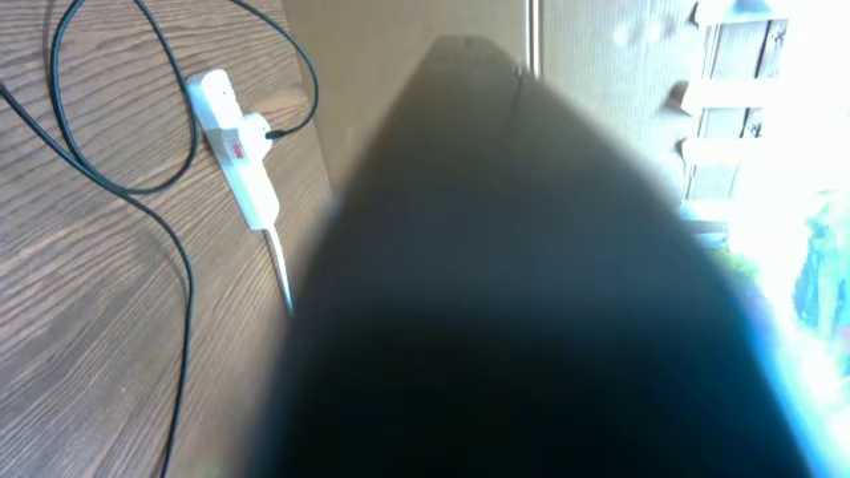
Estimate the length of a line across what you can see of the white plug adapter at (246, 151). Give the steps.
True size ≈ 20.2 cm
Endpoints: (208, 70), (277, 215)
Size in the image = √((277 - 208)² + (215 - 70)²) = 161 px
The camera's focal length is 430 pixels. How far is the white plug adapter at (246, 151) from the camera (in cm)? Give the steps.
Distance = focal length × true size / size in the image = 430 × 20.2 / 161 = 54.0 cm
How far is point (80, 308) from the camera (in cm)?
33.0
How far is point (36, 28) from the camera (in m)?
0.317
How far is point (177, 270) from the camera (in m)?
0.440
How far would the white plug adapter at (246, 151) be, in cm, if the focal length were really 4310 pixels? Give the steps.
Distance = focal length × true size / size in the image = 4310 × 20.2 / 161 = 540.8 cm
